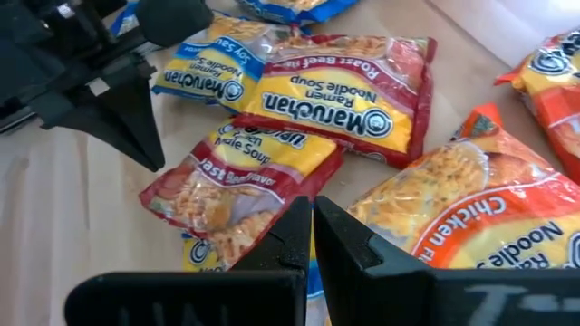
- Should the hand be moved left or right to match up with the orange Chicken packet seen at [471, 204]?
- Easy: right.
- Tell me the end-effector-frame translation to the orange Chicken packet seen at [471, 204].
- Move the gripper 9.5 cm to the right, 2.6 cm down and 5.4 cm forward.
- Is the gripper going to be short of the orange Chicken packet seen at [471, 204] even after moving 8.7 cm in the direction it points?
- No
